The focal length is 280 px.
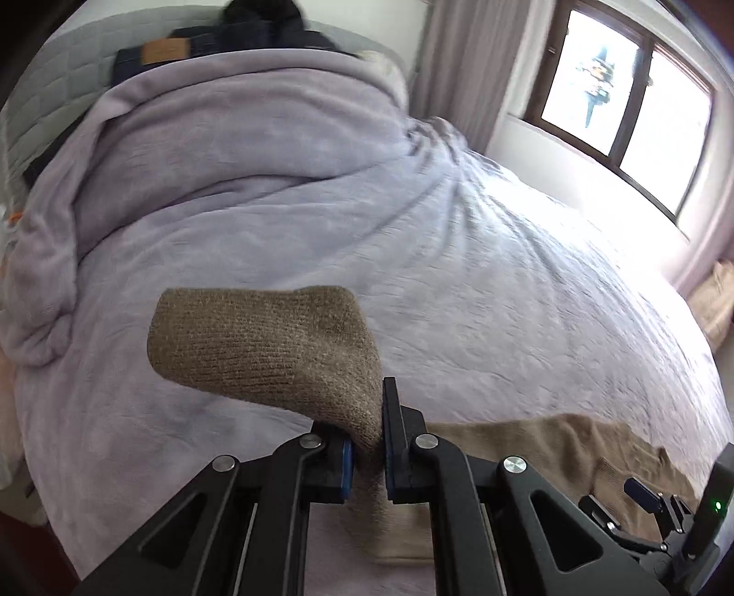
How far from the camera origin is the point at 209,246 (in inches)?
9.97

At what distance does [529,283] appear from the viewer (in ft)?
1.549

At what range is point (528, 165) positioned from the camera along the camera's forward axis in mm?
1386

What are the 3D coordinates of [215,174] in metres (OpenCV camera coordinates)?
(-0.191, -0.172, 0.284)

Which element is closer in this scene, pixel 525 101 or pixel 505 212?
pixel 505 212

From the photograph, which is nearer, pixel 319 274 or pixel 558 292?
pixel 319 274

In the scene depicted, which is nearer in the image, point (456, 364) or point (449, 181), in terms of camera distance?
point (456, 364)

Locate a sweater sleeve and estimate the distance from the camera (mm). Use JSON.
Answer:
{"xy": [266, 339], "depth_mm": 79}

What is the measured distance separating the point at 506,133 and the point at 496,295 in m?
1.599

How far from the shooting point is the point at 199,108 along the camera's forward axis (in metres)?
0.243

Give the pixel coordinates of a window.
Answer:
[619,92]

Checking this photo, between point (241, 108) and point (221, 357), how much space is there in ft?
1.219

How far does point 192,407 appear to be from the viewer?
18.8 cm

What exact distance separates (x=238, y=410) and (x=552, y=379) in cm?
36.8

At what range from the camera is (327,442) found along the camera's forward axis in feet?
0.250

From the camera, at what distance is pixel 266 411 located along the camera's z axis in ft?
0.698

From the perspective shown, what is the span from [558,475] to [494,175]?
120.3 cm

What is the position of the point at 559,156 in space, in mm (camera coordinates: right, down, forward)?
(1161, -954, 1243)

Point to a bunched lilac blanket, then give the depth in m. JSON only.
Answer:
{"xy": [221, 151], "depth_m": 0.278}

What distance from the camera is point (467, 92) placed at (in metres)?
1.285
